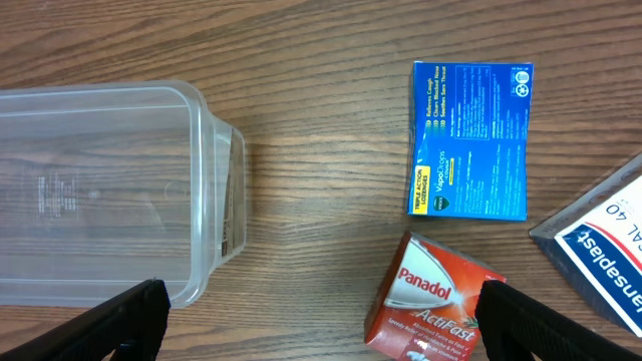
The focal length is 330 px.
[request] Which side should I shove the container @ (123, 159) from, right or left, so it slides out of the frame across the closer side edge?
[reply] Right
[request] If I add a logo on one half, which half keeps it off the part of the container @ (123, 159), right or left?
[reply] Right
